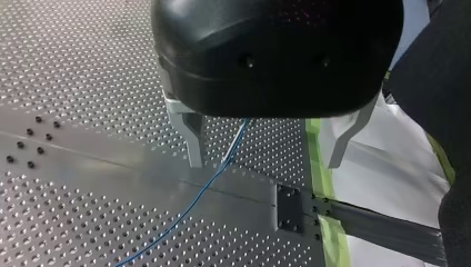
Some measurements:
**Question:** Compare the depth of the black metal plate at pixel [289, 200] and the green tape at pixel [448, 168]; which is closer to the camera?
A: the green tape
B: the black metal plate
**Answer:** B

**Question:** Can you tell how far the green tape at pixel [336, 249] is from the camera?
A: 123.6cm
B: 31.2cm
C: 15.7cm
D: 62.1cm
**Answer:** D

